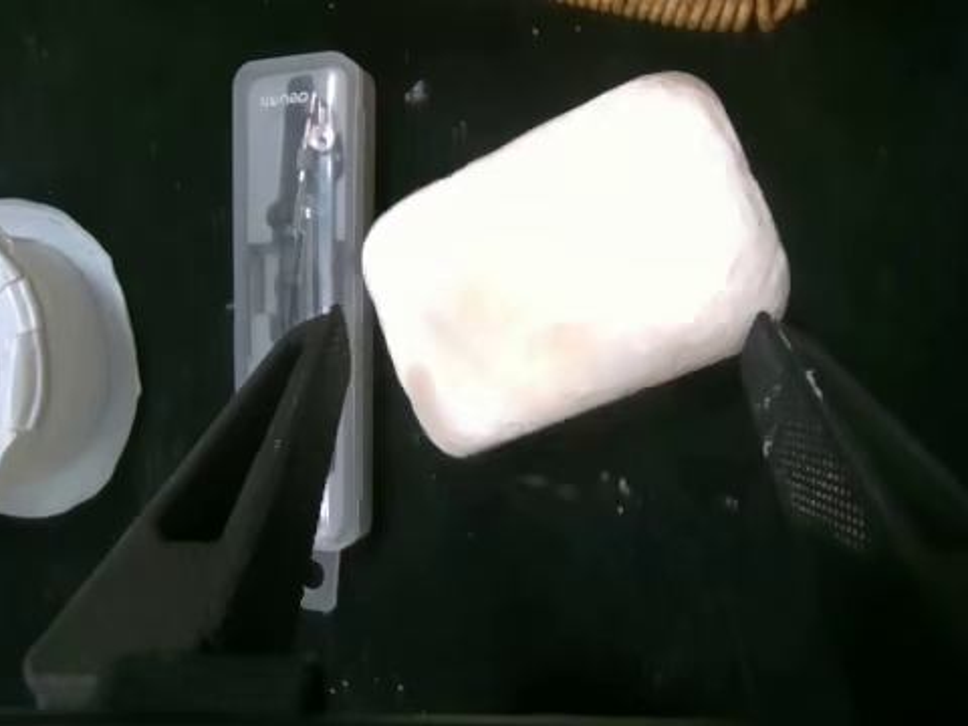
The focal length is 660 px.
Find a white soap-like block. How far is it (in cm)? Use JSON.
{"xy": [577, 269], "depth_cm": 12.9}
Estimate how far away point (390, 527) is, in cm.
17.5
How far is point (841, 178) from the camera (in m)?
0.134
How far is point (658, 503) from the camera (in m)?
0.151
